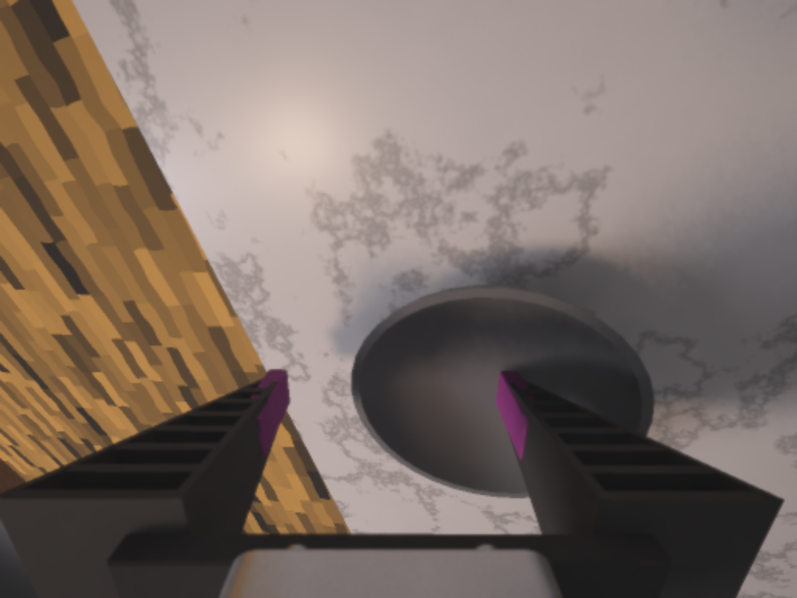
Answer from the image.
Q1. Where is the bowl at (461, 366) relative to my fingertips, in my own frame?
A. 26mm to the left; 5mm up; 6mm forward
B. 26mm to the right; 5mm up; 6mm forward
A1. B

Q2. What planar move lines the claw up with the spot at (0, 212), no forward motion?
A. 171mm to the right; 58mm down
B. 171mm to the left; 58mm down
C. 171mm to the left; 58mm up
D. 171mm to the right; 58mm up
A2. C

Q3. How far ahead along the tool axis is the spot at (0, 212) from the TCP?
A. 47mm
B. 91mm
A3. A

Q4. Determine the axial distance between the fingertips and the spot at (442, 430). Report lengths in millimeters.
A4. 8mm

Q5. Do you know how far the fingertips are from the spot at (469, 371)?
A. 57mm
B. 15mm
C. 111mm
D. 29mm
A5. D

Q6. Tell me if the spot at (442, 430) is further right than the fingers.
A. Yes
B. No
A6. A

